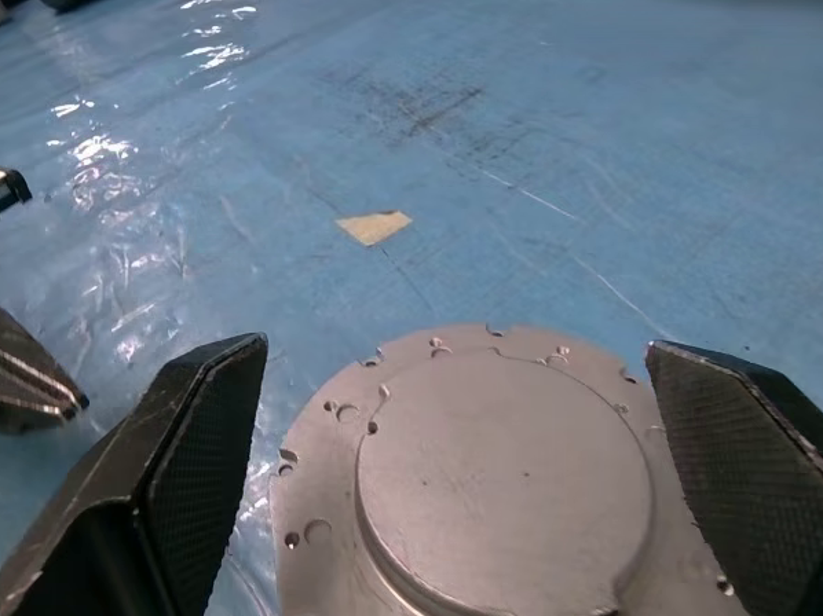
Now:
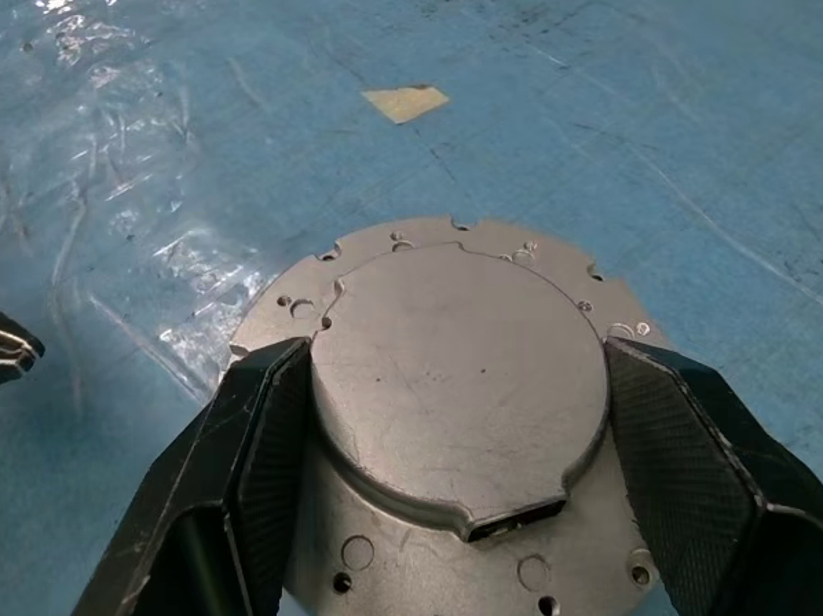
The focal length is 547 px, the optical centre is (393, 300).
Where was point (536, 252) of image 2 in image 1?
moved
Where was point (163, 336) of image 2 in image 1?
hidden
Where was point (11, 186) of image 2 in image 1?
[27, 323]
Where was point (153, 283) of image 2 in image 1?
hidden
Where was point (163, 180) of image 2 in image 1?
[161, 311]
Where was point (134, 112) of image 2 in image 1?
[137, 250]
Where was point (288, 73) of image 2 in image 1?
[272, 208]
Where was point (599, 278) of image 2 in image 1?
moved
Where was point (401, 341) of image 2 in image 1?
moved
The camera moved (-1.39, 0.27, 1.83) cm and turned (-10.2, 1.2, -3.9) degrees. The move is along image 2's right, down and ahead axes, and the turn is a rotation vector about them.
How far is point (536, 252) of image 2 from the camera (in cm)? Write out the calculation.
In image 1: it moved, so can't triangulate
Depth by eye: about 11.8 cm
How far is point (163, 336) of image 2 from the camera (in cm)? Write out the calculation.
In image 1: hidden, so can't triangulate
Depth by eye: about 16.4 cm
